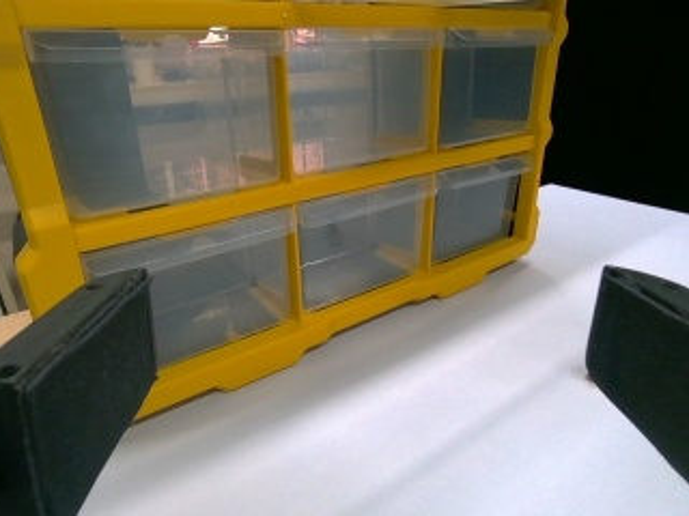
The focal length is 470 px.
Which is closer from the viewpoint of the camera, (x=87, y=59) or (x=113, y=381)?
(x=113, y=381)

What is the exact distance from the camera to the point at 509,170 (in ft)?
1.283

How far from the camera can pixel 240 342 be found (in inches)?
11.33

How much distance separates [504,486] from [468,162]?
0.230 meters

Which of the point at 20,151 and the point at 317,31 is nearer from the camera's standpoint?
the point at 20,151

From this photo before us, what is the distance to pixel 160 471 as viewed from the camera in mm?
226

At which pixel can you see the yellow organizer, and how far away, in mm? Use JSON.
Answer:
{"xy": [46, 194], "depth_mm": 190}

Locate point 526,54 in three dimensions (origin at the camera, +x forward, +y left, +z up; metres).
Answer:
(0.373, -0.142, 0.160)

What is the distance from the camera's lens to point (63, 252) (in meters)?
0.198

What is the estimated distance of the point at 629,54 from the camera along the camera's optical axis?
976 mm

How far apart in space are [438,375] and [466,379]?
1.7 centimetres

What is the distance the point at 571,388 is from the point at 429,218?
149 mm

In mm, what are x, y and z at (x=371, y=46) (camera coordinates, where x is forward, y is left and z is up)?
(274, -15, 125)

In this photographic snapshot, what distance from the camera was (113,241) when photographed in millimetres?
215

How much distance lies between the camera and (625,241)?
1.656 ft

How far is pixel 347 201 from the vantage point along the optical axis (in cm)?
29.8

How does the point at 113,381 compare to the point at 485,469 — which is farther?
the point at 485,469

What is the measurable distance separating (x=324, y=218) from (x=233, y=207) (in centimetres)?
5.9
